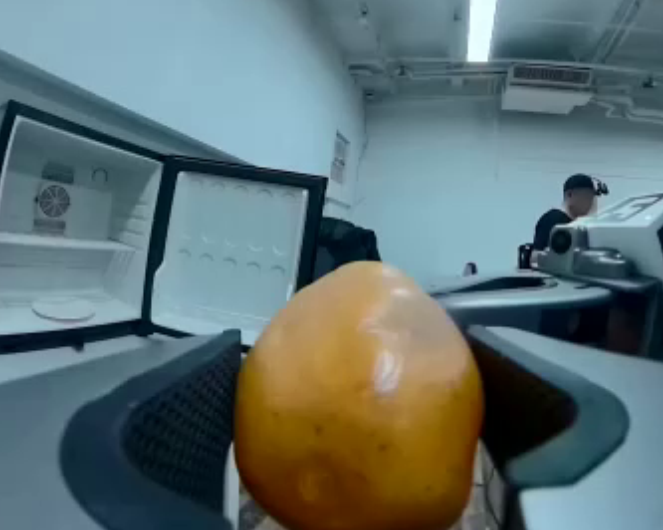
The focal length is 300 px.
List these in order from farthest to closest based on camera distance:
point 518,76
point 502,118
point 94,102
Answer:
point 502,118
point 518,76
point 94,102

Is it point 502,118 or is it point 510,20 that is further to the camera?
point 502,118

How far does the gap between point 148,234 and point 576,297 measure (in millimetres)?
844

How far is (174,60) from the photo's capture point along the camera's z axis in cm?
115.6

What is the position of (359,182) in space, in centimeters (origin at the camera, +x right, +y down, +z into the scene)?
(36.4, -107.5, 382.2)

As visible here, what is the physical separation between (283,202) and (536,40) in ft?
11.224

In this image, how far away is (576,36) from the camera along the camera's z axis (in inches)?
75.62

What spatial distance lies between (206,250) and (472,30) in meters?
2.501

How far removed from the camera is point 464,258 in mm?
3425

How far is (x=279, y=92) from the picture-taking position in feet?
6.493

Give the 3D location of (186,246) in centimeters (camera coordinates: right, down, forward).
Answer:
(-36.0, -3.5, 72.1)

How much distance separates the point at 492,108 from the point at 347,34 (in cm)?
210.2

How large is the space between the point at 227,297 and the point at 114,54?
112.9 centimetres

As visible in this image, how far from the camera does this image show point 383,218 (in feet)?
12.260

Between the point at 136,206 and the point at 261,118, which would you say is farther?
the point at 261,118

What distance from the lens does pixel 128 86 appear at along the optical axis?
1.013 meters

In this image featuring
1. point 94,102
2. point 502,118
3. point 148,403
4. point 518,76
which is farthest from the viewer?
point 502,118

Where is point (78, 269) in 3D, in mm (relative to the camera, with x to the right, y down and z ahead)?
(-710, 53, 738)

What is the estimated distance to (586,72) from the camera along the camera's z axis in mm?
2088

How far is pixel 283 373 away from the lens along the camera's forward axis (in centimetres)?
7.6

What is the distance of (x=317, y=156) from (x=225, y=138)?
1.243 meters

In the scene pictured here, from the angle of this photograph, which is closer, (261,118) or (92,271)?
(92,271)

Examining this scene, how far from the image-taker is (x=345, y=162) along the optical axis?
3364 millimetres
